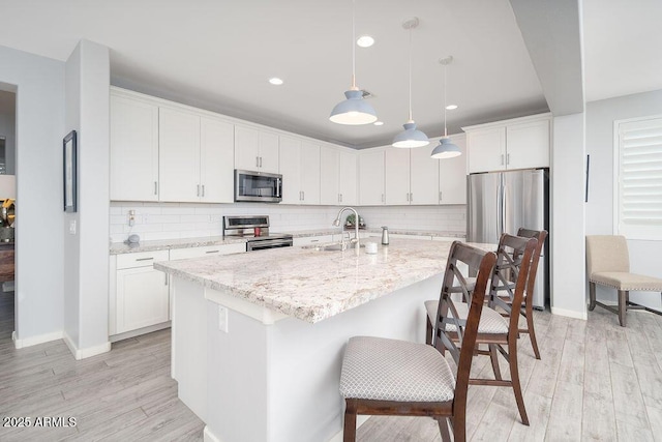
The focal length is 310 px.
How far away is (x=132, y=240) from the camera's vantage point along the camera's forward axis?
3227 millimetres

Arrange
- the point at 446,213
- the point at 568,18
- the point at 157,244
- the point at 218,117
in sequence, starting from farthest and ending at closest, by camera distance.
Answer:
the point at 446,213
the point at 218,117
the point at 157,244
the point at 568,18

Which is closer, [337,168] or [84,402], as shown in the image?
[84,402]

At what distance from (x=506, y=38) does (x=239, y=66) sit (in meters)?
2.27

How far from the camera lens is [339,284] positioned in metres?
1.29

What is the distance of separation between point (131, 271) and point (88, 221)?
59 centimetres

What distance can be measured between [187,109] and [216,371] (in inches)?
119

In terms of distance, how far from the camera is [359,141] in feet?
20.2

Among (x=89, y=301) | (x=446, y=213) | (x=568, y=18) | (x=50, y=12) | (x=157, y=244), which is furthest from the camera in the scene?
(x=446, y=213)

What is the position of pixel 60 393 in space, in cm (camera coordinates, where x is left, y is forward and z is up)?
(174, 202, -111)

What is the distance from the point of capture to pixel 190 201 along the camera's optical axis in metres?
3.59

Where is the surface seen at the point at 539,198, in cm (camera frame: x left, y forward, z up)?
(-238, 360, 26)

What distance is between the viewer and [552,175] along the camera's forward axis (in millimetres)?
3615

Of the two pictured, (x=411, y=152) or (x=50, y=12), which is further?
(x=411, y=152)

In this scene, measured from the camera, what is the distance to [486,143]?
414cm

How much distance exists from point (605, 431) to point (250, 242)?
339 centimetres

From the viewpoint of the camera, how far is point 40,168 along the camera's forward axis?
275cm

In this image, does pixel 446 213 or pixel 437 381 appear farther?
pixel 446 213

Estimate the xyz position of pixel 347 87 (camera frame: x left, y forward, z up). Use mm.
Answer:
(-173, 3387, 1436)

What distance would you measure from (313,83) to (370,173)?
264 centimetres

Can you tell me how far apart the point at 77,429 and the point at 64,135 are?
2.44 metres

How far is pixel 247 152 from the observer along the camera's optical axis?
4141mm

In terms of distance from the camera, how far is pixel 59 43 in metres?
2.55
